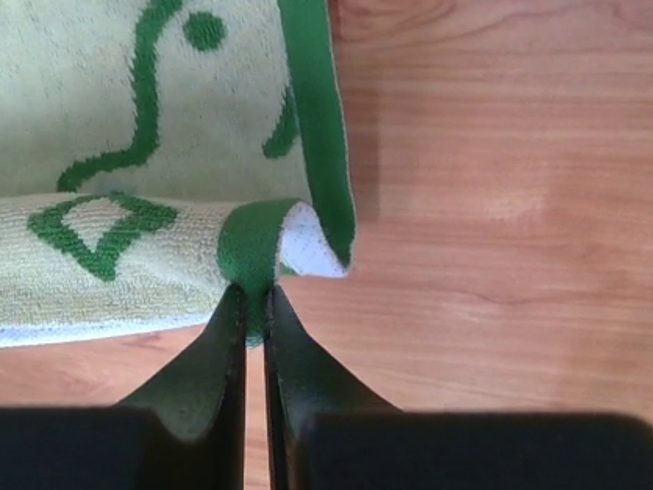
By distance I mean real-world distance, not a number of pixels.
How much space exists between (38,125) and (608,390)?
24.7 centimetres

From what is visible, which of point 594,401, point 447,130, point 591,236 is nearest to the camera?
point 447,130

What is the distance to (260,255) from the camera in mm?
150

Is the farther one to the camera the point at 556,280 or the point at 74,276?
the point at 556,280

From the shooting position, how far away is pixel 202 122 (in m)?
0.197

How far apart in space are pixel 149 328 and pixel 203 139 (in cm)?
6.8

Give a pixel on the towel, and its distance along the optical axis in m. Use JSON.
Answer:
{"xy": [67, 110], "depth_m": 0.200}

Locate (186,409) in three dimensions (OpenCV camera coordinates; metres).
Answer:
(-0.017, 0.020, 0.074)

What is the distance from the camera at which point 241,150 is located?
0.203 meters

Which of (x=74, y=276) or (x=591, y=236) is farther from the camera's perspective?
(x=591, y=236)

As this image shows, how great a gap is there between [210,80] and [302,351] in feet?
0.380

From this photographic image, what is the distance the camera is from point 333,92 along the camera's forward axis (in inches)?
7.20

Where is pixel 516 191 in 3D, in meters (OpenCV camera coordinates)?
(0.061, -0.018, 0.202)

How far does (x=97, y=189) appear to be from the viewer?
22.1cm

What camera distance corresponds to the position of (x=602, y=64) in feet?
0.560

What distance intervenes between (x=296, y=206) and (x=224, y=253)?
0.027m

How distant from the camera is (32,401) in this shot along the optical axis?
0.339 meters

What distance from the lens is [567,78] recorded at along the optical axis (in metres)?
0.175
